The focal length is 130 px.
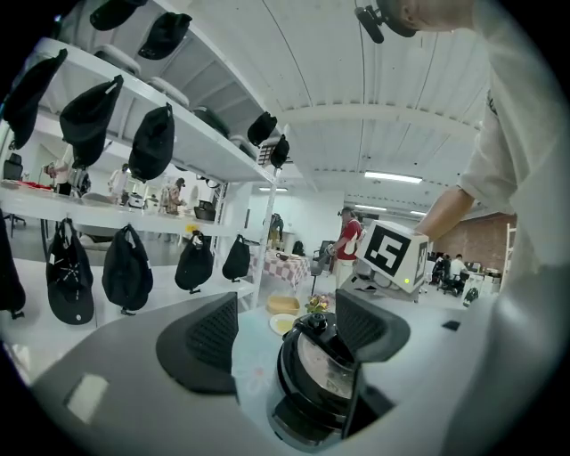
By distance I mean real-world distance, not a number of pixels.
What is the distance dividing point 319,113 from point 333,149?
3.562 ft

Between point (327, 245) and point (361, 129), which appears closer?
point (361, 129)

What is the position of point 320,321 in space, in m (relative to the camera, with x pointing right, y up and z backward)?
(0.061, -0.178, -0.214)

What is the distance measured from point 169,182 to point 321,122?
4.747 m

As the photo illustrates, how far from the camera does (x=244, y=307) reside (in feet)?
3.432

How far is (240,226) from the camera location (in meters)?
1.394

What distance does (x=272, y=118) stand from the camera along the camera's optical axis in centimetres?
74.4

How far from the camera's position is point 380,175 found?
2.266 metres

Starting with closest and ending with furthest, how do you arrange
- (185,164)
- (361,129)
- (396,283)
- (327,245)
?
(396,283), (185,164), (361,129), (327,245)

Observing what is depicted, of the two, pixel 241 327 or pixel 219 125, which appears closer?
pixel 241 327

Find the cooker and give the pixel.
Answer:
[321, 378]

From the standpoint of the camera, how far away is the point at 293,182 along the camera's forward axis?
4526 millimetres

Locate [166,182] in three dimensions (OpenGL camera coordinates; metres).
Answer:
(-4.019, 1.462, -3.518)

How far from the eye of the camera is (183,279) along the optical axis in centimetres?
44.3

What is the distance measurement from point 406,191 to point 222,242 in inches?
190.86

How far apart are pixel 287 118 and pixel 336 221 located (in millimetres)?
3404

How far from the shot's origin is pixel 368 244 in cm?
17.5

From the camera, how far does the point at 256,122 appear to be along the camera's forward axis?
70.3cm
